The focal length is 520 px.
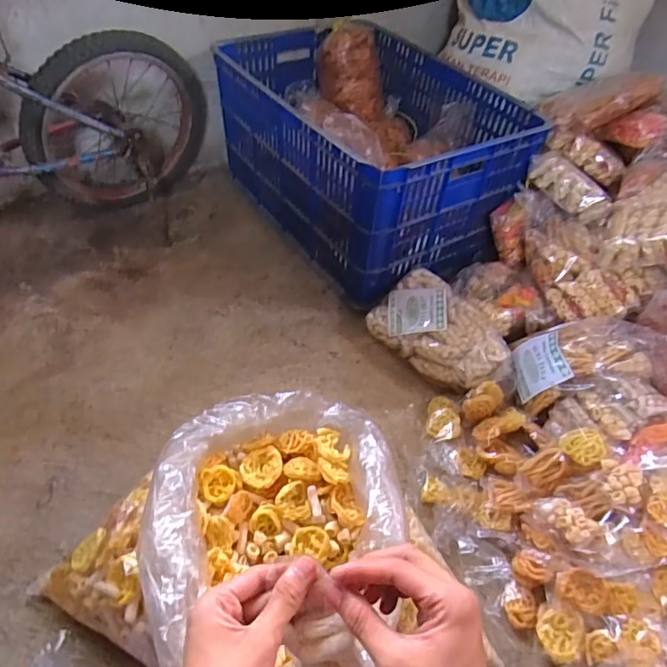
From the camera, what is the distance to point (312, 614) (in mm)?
354

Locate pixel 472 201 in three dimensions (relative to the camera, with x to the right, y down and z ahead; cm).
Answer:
(25.5, -24.3, 94.6)

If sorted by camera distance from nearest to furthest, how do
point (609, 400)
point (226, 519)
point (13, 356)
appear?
point (226, 519), point (609, 400), point (13, 356)

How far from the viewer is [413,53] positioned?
113.7cm

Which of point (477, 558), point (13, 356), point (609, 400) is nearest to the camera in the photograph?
point (477, 558)

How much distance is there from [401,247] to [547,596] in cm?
57.6

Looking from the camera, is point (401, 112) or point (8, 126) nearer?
point (8, 126)

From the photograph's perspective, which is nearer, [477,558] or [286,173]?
[477,558]

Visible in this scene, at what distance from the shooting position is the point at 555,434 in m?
0.786

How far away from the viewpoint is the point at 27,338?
891 millimetres

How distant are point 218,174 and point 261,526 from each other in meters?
0.911

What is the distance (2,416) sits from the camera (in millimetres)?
788

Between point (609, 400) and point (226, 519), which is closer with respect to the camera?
point (226, 519)

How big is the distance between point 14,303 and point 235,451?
21.80 inches

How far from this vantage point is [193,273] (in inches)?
40.64

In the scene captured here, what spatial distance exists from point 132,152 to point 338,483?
763mm

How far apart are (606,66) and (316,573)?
112.8cm

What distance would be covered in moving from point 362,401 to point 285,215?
0.448 m

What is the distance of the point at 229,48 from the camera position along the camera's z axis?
104.6cm

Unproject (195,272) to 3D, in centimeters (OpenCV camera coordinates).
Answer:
(-27.7, -12.2, 103.5)

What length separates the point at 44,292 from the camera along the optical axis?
96.8 centimetres

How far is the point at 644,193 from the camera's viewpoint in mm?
865

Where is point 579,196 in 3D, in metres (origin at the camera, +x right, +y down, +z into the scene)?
(0.435, -0.242, 0.910)
